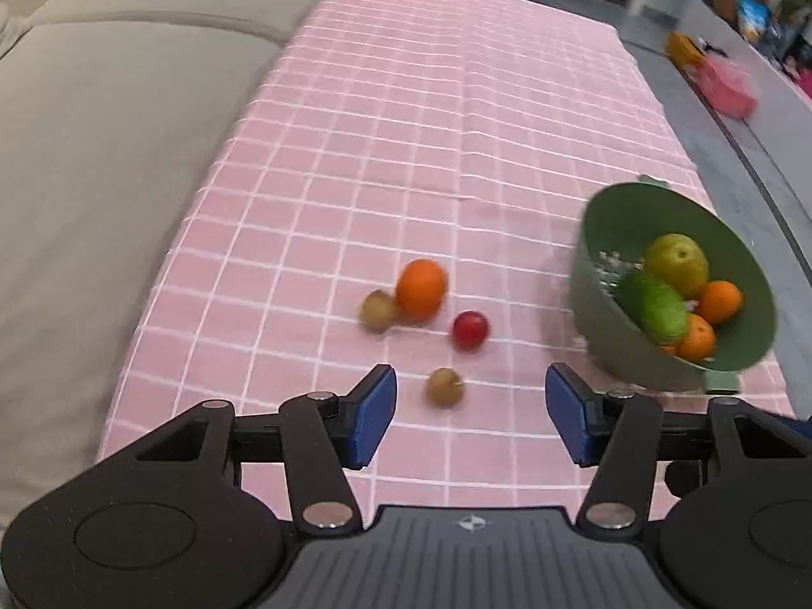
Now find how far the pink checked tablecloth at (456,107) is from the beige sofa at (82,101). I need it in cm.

48.6

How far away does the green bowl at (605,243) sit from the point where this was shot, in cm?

44.3

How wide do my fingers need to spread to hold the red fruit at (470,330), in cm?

2.9

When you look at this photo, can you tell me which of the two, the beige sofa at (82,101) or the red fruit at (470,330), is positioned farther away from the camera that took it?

beige sofa

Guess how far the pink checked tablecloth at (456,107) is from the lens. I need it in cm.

57.4

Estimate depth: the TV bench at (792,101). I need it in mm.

1624

